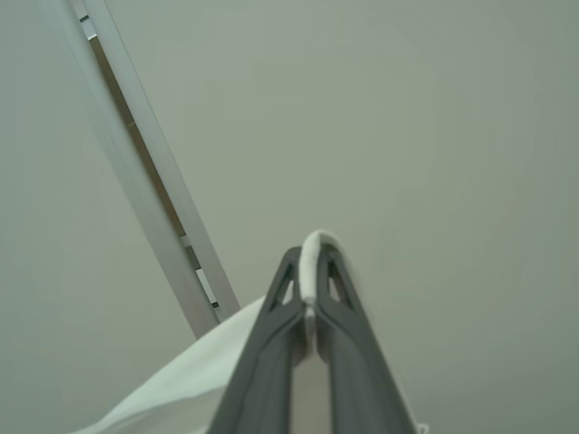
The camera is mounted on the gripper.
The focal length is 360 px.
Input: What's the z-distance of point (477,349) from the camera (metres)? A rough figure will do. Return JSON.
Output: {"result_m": 0.50}
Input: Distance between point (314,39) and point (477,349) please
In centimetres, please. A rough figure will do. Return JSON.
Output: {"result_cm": 47}
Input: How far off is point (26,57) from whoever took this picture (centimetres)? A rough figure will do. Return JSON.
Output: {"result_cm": 51}
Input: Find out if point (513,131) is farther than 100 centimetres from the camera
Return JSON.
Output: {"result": false}
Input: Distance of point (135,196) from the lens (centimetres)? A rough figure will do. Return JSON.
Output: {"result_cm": 52}
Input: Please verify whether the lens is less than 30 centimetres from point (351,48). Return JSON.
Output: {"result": false}
